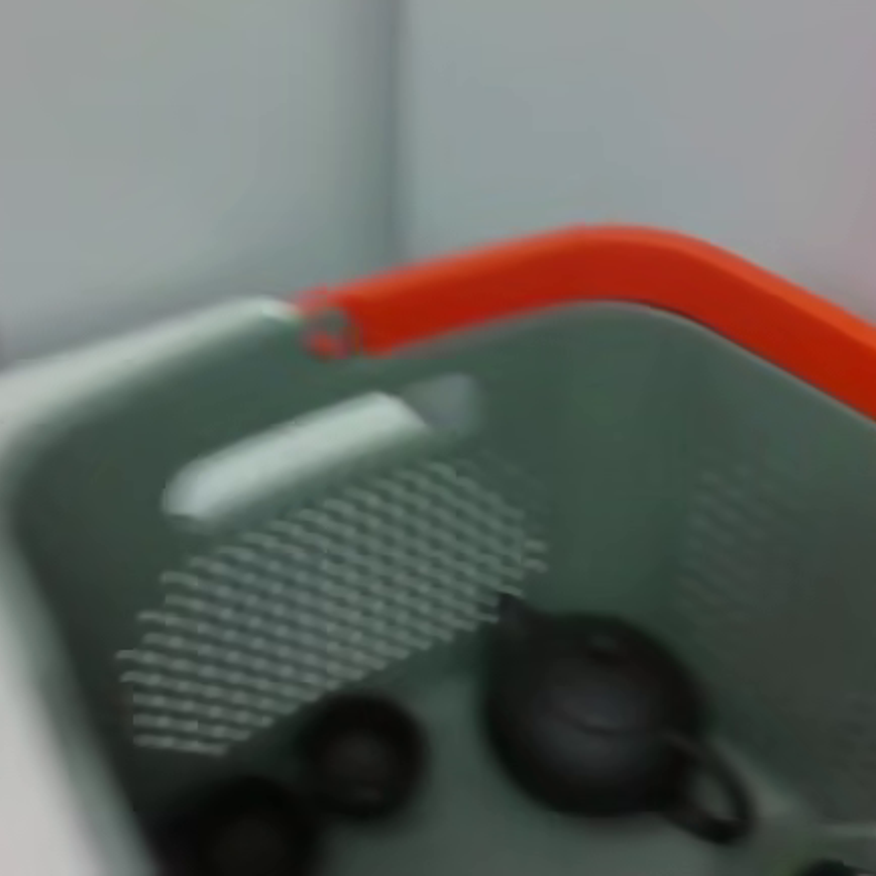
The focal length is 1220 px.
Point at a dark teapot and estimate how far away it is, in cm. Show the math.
Pixel: (594, 713)
Edges: (604, 816), (643, 632)
Size in pixels = √((643 − 604)² + (816 − 632)²) = 188 px
Actual size ≈ 6.6 cm
Depth = focal length × actual size / size in pixels = 1220 × 6.6 / 188 = 42.8 cm
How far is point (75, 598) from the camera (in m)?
0.361
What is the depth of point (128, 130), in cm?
65.1
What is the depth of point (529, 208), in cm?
65.2
